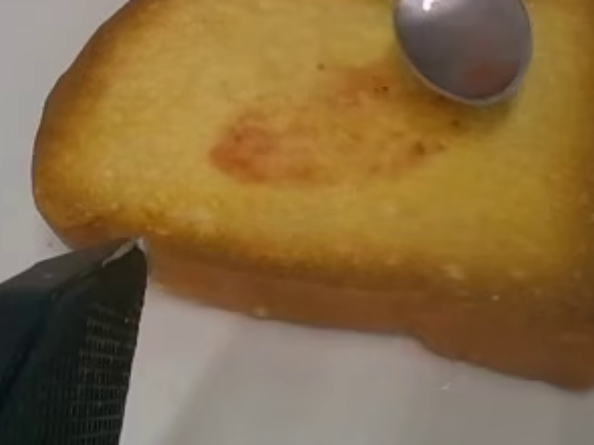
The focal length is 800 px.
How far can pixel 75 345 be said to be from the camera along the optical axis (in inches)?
3.19

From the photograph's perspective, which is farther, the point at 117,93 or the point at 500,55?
the point at 117,93

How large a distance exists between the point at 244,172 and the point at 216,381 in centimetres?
4.5

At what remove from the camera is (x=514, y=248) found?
0.481 ft

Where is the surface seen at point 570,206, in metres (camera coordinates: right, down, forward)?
(0.053, -0.003, 0.152)

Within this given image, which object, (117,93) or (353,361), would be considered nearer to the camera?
(353,361)

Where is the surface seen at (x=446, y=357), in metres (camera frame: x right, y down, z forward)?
(0.032, 0.029, 0.168)

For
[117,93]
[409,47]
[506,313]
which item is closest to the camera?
[506,313]

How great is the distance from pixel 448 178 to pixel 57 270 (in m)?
0.09

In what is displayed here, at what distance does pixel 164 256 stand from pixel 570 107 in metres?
0.09

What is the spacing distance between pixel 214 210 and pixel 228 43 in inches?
2.23

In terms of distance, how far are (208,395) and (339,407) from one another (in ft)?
0.09

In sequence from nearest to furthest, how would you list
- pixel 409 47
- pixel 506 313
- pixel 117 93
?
pixel 506 313 → pixel 409 47 → pixel 117 93

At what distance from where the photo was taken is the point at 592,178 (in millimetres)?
155

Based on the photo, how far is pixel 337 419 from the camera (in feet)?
0.54

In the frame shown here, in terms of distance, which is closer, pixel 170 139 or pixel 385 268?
pixel 385 268

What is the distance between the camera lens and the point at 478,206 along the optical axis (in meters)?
0.15

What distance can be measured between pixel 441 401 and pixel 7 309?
0.11 metres

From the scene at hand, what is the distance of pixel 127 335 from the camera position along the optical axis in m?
0.10

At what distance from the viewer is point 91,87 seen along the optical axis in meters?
0.20

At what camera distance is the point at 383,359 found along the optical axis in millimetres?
171

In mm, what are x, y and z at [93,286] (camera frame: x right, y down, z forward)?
(-22, 7, 87)

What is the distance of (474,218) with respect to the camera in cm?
15.3
